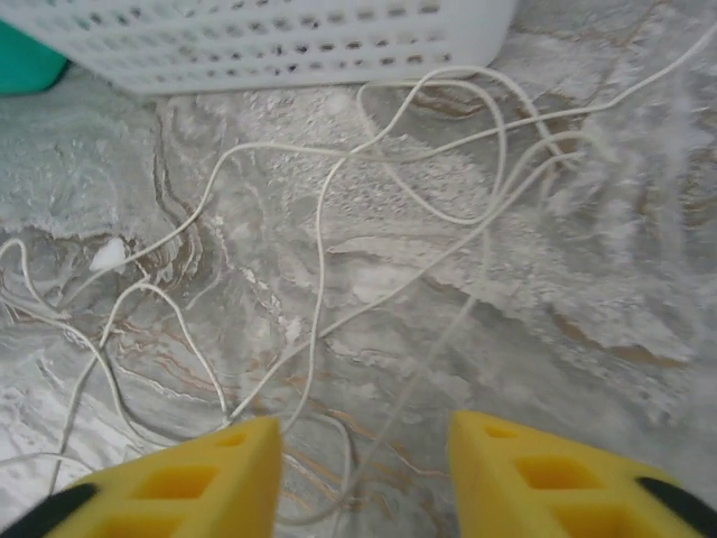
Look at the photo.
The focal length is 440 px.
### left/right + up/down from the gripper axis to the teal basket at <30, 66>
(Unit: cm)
19.4 cm to the left / 7.1 cm up

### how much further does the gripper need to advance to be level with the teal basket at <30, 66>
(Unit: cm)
21.3 cm

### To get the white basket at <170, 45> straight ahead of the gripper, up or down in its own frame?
up

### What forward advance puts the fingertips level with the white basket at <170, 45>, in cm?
12.9 cm

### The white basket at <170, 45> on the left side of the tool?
yep

